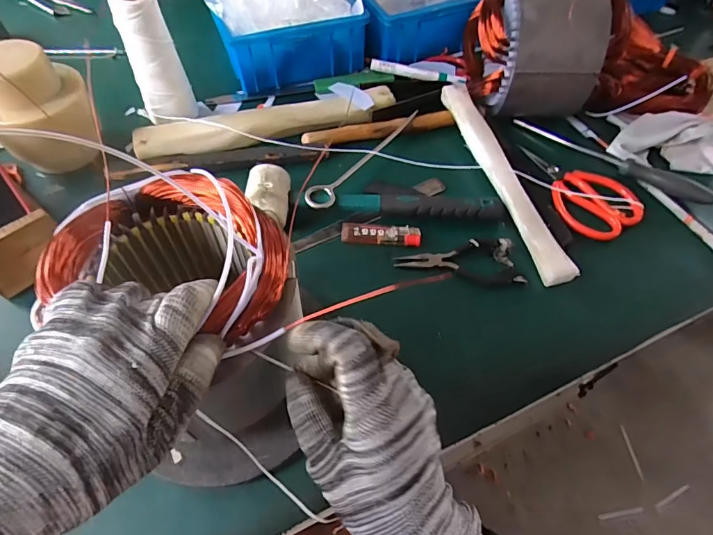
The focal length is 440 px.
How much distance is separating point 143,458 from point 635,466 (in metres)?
1.227

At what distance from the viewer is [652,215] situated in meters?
0.495

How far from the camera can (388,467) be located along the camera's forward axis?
21.1cm

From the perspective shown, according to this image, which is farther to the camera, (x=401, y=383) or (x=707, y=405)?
(x=707, y=405)

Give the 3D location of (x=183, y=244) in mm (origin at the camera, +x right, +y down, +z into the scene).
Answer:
(-130, -17, 327)

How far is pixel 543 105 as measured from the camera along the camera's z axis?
0.533 m

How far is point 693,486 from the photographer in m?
1.059

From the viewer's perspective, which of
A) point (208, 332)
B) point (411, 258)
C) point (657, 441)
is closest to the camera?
point (208, 332)

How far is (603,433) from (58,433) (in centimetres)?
120.3

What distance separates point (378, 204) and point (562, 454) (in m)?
0.919

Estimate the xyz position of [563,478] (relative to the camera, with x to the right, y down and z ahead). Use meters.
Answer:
(0.494, 0.504, 1.042)

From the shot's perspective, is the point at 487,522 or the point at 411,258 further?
the point at 487,522

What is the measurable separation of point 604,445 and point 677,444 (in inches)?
8.06

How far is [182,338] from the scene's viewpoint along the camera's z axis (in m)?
0.214

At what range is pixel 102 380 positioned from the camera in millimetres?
188

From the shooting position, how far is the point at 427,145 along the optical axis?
573mm

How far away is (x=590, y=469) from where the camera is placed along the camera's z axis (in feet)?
3.453

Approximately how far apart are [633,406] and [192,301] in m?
1.275

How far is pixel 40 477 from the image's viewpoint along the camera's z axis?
0.172 meters

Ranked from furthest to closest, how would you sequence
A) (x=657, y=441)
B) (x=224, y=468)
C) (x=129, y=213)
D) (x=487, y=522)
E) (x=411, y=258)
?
(x=657, y=441) → (x=487, y=522) → (x=411, y=258) → (x=224, y=468) → (x=129, y=213)

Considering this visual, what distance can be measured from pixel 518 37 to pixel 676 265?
311mm

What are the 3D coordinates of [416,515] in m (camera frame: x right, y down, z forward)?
(0.030, 0.124, 0.217)

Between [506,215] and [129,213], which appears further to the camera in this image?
[506,215]
